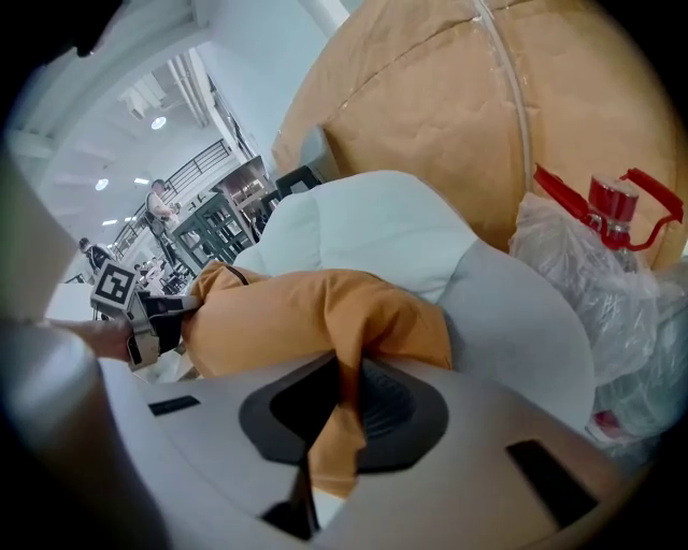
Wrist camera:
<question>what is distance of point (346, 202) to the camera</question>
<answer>About 230 millimetres.</answer>
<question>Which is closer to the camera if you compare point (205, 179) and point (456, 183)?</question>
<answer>Point (456, 183).</answer>
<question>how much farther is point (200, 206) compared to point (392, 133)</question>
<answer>About 1044 millimetres.</answer>
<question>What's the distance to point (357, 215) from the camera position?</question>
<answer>About 220 millimetres.</answer>
